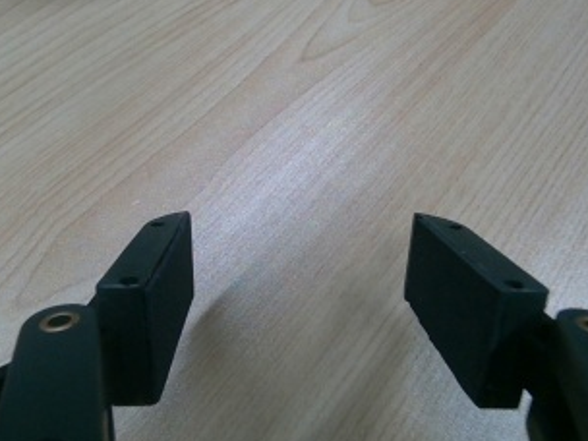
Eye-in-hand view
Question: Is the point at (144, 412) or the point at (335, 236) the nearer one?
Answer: point at (144, 412)

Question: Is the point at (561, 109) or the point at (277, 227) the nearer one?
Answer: point at (277, 227)

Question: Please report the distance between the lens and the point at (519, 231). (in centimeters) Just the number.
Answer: 12.9

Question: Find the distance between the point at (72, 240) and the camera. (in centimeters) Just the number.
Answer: 12.1

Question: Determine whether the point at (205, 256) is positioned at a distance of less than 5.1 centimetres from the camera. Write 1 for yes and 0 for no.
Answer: 0

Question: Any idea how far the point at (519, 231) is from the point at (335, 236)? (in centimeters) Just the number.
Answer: 5.5

